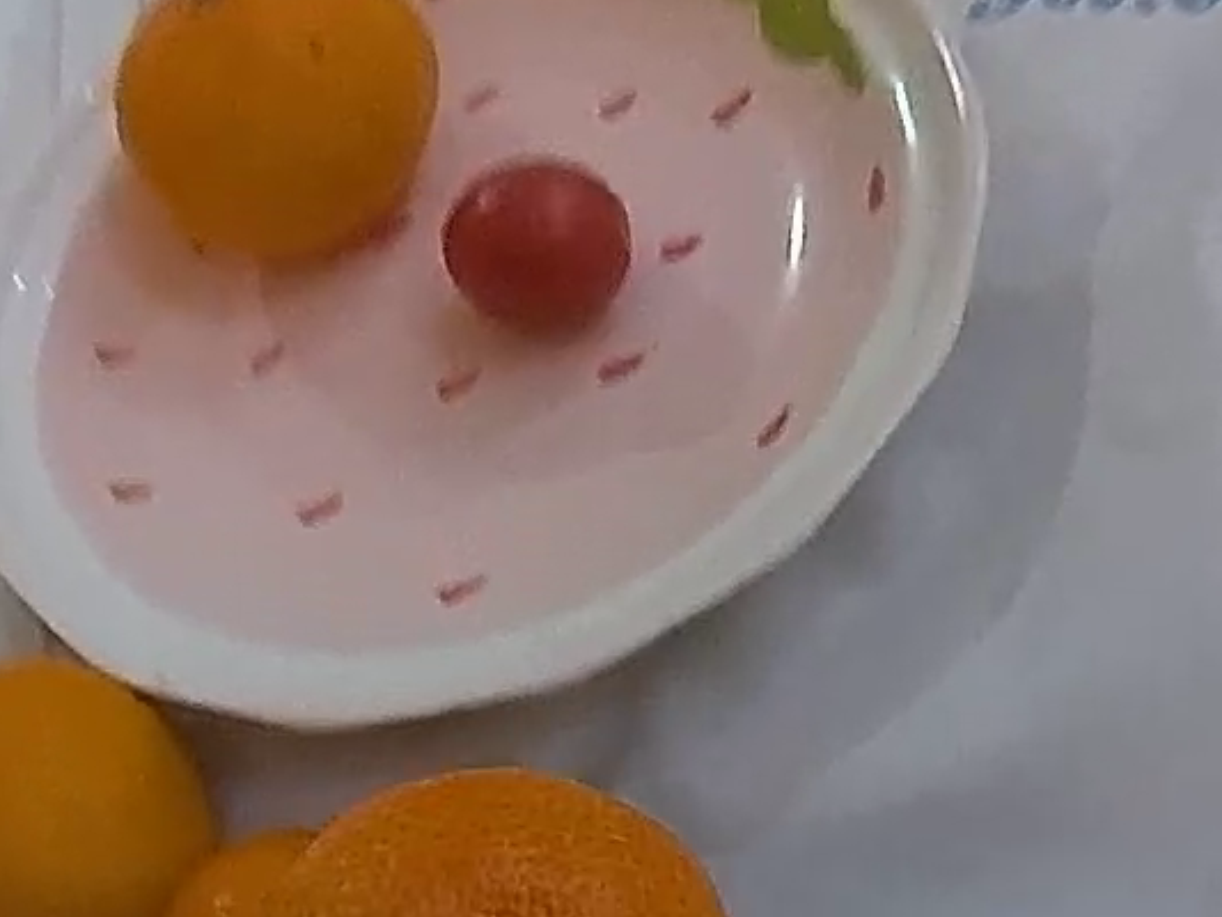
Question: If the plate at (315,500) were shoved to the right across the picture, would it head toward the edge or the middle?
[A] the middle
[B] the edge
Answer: [A] the middle

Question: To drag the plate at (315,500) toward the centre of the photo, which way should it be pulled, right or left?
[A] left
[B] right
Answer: [B] right

